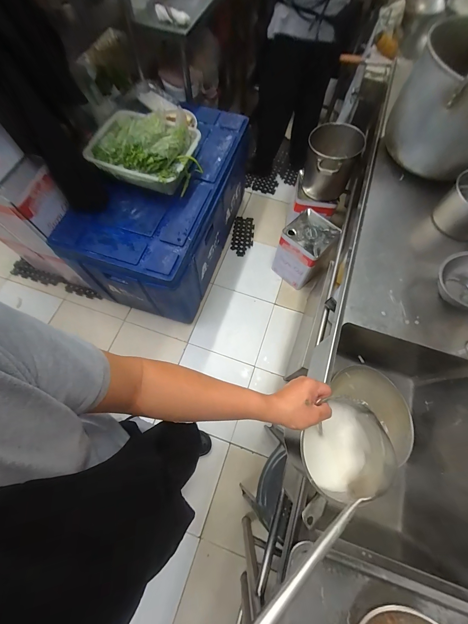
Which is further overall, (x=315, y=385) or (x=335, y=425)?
(x=335, y=425)

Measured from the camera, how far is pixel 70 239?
104.6 centimetres

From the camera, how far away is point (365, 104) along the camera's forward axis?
1.283m

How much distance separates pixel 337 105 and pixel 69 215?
2121 millimetres

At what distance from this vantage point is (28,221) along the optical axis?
1.000m

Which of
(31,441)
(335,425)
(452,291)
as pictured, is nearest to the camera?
(31,441)

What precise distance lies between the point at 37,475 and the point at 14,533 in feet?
0.122

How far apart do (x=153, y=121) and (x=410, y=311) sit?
1.175 meters

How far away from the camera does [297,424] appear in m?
0.448

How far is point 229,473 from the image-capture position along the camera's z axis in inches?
48.56

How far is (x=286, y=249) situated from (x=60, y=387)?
127.1 centimetres

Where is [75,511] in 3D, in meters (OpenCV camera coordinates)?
(-0.153, 0.193, 0.252)

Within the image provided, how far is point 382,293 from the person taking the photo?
0.712 meters

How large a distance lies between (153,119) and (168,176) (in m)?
0.255

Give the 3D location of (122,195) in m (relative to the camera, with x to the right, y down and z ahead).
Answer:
(-0.531, -0.556, 1.251)

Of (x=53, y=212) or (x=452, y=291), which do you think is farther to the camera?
(x=53, y=212)

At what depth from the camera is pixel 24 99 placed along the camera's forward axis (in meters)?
0.933

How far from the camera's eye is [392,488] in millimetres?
723

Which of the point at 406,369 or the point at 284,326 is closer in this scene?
the point at 406,369

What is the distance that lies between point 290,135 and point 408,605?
2200 millimetres

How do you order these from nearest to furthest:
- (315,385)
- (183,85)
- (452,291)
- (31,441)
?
1. (31,441)
2. (315,385)
3. (452,291)
4. (183,85)

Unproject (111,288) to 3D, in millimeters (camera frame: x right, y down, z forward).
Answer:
(-588, -114, 1256)

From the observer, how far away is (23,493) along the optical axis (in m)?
0.206
